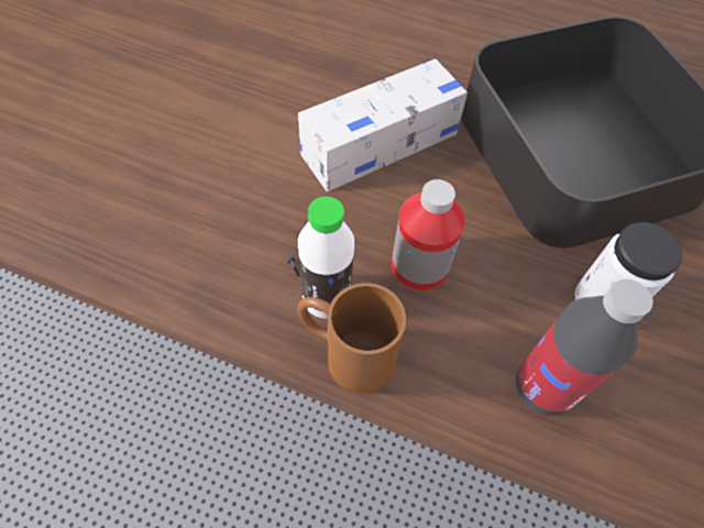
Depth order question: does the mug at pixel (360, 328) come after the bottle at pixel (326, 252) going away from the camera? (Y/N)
Y

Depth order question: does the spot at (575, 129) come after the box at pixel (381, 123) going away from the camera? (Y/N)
Y

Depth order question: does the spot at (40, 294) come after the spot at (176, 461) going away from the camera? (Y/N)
Y

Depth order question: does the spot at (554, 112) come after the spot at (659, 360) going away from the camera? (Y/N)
Y

